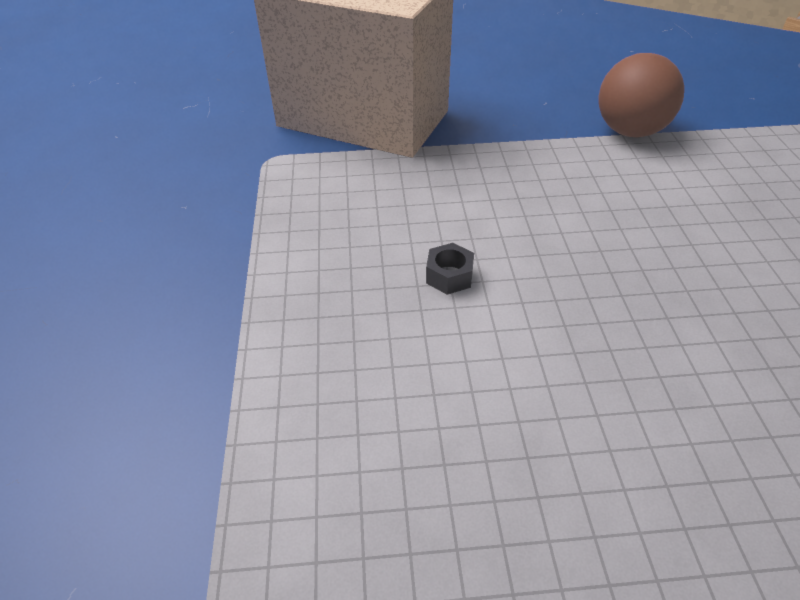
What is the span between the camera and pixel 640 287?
0.257m

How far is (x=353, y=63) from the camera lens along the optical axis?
301 mm

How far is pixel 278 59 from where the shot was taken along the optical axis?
31.8cm

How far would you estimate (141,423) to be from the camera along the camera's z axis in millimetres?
215

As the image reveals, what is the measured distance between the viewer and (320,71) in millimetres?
312

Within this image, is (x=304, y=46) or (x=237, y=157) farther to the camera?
(x=237, y=157)

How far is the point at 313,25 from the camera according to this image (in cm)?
29.6

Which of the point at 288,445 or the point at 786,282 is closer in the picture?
the point at 288,445

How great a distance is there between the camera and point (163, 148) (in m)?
0.337

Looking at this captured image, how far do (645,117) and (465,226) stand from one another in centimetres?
11.5

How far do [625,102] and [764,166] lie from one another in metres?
0.081

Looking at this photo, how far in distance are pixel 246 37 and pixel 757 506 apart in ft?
1.366

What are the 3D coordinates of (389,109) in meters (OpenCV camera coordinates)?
(-0.005, -0.097, 0.311)

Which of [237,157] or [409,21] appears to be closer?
[409,21]

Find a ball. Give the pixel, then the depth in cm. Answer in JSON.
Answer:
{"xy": [641, 95], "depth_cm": 30.7}

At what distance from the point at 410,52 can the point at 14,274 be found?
204 mm

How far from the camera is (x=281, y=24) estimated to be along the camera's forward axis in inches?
11.92

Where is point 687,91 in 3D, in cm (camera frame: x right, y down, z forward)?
(17.6, -12.8, 37.3)
